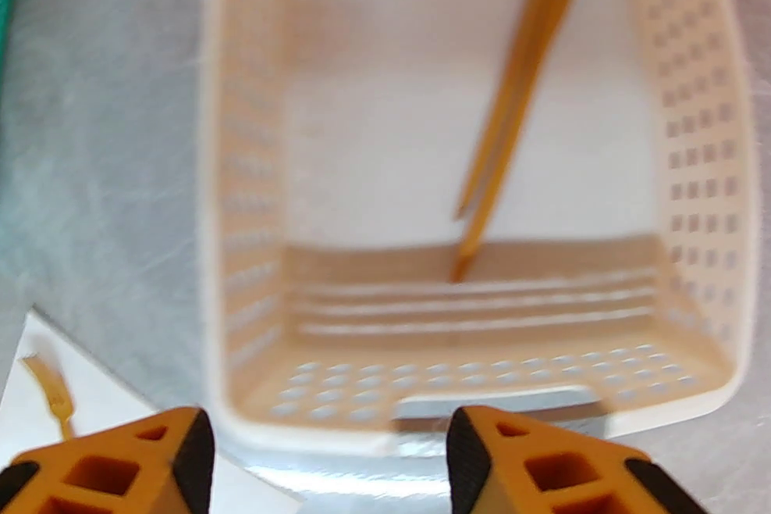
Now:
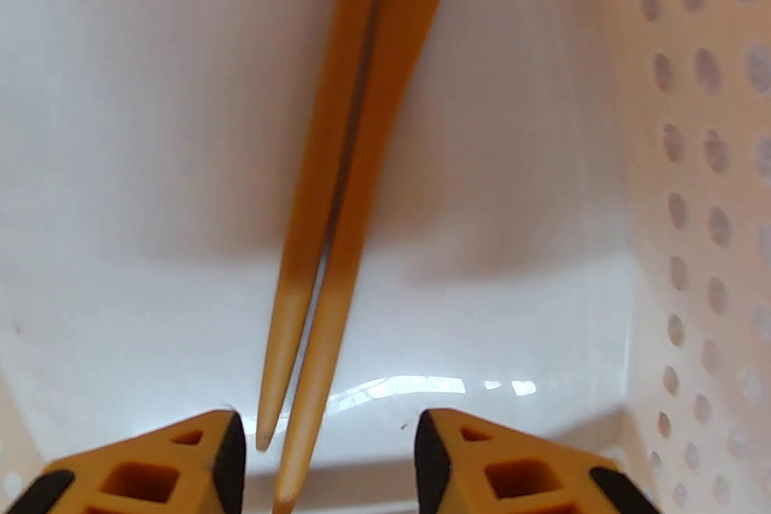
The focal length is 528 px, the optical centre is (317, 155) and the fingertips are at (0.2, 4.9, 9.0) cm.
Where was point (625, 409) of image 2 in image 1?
[656, 232]
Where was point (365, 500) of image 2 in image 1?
[510, 275]
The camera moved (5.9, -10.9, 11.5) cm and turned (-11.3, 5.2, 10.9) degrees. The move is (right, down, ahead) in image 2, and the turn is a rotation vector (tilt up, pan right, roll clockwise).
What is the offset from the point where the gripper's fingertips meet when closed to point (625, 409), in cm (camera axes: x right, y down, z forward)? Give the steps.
Match in image 1: (656, 232)
Lens distortion: too large to triangulate
Depth by eye ~ 11.4 cm
Right of the camera ~ 8.7 cm
Down from the camera ~ 7.1 cm
From the fingertips = (right, down, depth) - fingertips = (8.7, 7.1, 11.4) - (0.2, 4.9, 9.0) = (8.5, 2.2, 2.4) cm
Would the fingertips close on that exact spot? no
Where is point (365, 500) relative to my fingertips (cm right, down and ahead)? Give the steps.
Match in image 1: (510, 275)
Lens distortion: too large to triangulate
Depth by eye ~ 13.0 cm
Right of the camera ~ 1.4 cm
Down from the camera ~ 10.3 cm
From the fingertips = (right, down, depth) - fingertips = (1.4, 10.3, 13.0) - (0.2, 4.9, 9.0) = (1.2, 5.4, 4.0) cm
Would the fingertips close on that exact spot? no
